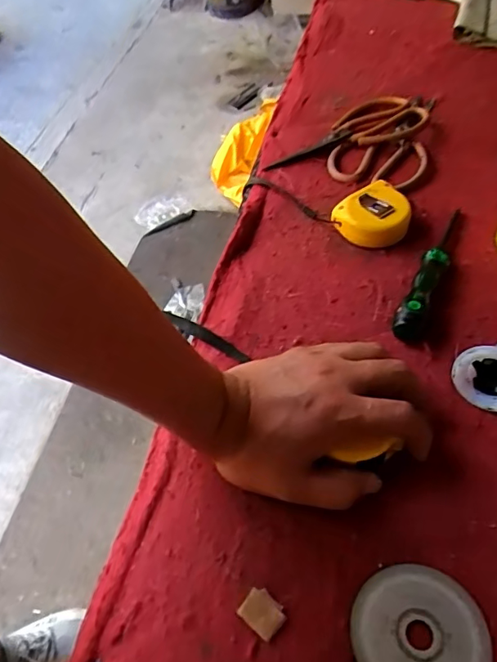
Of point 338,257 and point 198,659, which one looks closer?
point 198,659

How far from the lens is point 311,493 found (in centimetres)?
34.8

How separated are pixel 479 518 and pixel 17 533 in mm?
1162

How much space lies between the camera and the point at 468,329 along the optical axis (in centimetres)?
45.6

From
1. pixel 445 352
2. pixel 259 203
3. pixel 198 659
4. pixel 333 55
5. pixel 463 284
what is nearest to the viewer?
pixel 198 659

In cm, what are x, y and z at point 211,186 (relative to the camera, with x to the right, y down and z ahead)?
(-13.1, -50.7, 184.7)

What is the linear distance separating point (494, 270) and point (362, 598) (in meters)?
0.324

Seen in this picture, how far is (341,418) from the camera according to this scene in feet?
1.132

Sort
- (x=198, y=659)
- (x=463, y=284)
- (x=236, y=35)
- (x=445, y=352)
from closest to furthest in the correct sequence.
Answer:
(x=198, y=659)
(x=445, y=352)
(x=463, y=284)
(x=236, y=35)

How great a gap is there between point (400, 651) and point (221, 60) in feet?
8.344

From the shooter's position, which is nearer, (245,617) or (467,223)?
(245,617)

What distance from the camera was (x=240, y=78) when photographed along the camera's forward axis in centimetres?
224.0

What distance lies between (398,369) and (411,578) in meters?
0.134

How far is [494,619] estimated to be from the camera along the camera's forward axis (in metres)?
0.315

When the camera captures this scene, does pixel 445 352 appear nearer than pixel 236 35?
Yes

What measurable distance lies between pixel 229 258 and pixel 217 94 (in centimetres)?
197.7

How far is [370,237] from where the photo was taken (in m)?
0.512

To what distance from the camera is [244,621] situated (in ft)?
1.056

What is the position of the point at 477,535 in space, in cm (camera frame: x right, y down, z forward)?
(15.0, 13.4, 34.4)

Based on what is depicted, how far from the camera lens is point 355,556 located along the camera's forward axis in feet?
1.121

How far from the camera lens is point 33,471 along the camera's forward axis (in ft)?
4.279

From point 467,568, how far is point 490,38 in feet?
2.470

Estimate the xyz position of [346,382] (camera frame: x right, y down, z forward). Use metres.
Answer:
(0.067, 0.035, 0.362)
